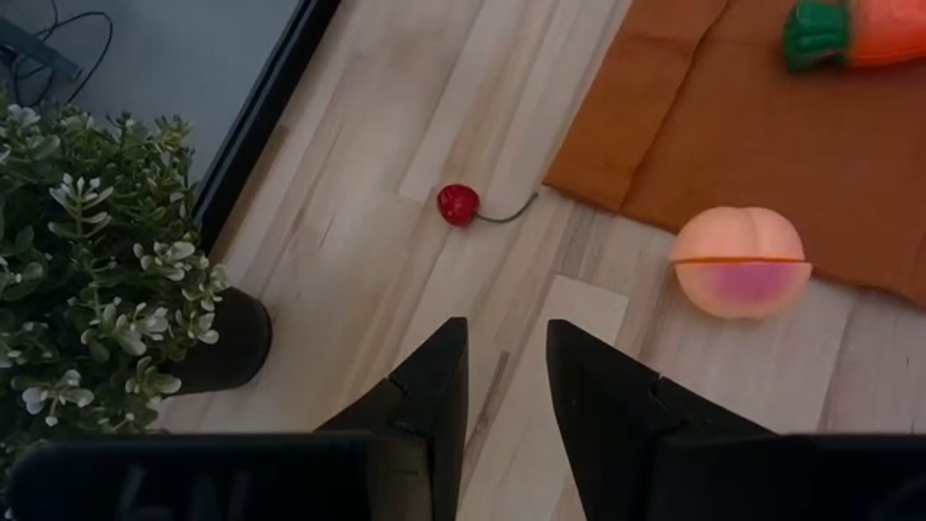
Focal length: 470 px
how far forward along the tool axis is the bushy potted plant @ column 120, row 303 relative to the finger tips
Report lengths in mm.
63 mm

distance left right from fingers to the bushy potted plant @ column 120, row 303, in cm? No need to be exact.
14 cm to the left

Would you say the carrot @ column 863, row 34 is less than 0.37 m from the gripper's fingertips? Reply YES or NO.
YES

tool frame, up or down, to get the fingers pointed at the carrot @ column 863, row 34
up

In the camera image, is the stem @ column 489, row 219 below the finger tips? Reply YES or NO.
NO

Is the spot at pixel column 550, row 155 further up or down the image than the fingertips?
up

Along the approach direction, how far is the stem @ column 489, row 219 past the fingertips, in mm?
185 mm

